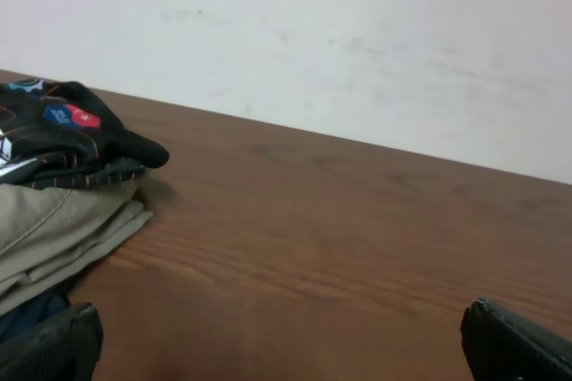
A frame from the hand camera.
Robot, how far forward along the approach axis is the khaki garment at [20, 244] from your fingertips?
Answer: 12.1 centimeters or so.
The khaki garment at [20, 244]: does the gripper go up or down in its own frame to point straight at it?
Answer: Go down.
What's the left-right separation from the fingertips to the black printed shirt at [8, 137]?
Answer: Maybe 18.5 centimeters to the left.
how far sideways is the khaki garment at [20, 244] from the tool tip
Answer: My estimate is 16.0 centimeters to the left.
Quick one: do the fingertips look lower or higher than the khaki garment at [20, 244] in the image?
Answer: In the image, the fingertips appear lower than the khaki garment at [20, 244].
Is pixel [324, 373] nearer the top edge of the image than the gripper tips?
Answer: No.
